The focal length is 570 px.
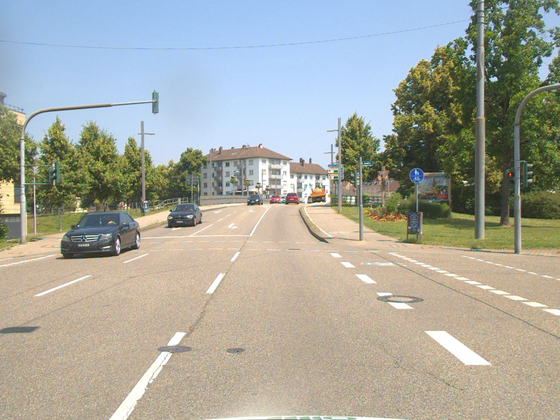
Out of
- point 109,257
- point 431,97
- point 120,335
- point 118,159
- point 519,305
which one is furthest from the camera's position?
point 431,97

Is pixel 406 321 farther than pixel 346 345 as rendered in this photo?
Yes

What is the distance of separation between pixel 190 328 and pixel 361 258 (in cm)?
1089

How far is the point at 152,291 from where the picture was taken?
10.7m

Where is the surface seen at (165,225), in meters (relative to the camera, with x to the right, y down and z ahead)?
(-8.06, 1.05, 39.66)

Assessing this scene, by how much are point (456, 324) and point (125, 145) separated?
5036 cm

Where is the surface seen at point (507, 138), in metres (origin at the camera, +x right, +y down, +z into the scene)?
(15.26, -4.55, 37.88)

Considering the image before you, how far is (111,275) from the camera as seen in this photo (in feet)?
43.7

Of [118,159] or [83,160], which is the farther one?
[118,159]

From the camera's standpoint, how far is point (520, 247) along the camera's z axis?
21.3 meters

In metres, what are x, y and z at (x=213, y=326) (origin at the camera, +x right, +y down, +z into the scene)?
(-0.90, 1.49, 7.64)

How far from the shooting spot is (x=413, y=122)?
185ft

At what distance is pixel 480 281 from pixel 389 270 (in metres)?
2.64

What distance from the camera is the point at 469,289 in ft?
36.4

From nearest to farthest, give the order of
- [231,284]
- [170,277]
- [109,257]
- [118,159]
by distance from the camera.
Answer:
[231,284]
[170,277]
[109,257]
[118,159]

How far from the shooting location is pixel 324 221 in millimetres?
39261

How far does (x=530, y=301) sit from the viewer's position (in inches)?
380

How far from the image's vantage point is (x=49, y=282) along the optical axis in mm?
12353

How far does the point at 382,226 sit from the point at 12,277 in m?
21.8

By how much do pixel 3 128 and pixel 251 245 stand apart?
18123mm

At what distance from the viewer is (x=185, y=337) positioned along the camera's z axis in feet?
23.3

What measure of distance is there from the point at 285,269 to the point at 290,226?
2153 centimetres

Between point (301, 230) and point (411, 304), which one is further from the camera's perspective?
point (301, 230)
